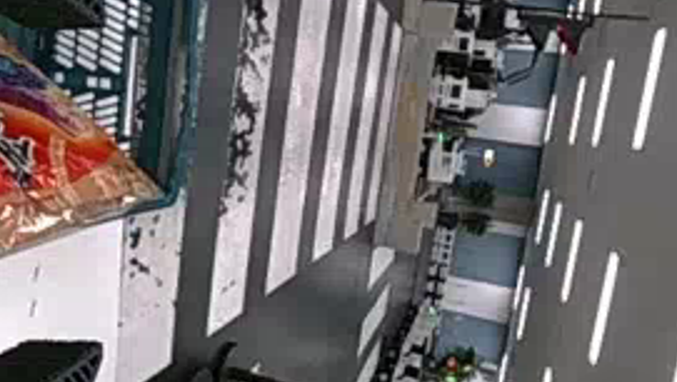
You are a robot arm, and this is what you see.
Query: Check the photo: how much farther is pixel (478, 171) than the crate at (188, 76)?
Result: approx. 1326 cm
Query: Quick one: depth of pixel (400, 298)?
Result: approx. 1062 cm
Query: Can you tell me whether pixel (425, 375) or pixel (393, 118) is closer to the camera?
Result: pixel (393, 118)
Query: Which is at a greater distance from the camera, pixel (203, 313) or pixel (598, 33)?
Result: pixel (598, 33)
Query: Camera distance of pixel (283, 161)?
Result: approx. 327 cm
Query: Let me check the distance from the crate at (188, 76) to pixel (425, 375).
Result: approx. 1025 cm
